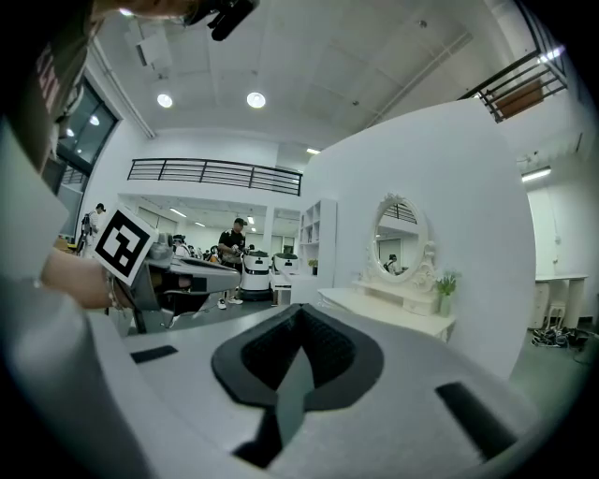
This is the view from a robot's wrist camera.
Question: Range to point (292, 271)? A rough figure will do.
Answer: Around 245 centimetres

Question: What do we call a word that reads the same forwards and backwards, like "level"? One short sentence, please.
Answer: A word that reads the same in both directions is called a palindrome.

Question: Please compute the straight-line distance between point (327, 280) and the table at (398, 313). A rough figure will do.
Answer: Around 121 centimetres

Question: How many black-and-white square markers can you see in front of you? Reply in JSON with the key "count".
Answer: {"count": 1}

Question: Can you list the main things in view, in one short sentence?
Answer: I can see a white vanity with a mirror, a green plant, white shelves, a black railing, ceiling lights, a square marker and some people.

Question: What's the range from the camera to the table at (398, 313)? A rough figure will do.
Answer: Around 66 centimetres

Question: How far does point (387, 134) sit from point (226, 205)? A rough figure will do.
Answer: Around 438 centimetres

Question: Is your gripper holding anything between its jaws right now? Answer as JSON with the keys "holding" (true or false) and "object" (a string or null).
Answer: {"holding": false, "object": null}

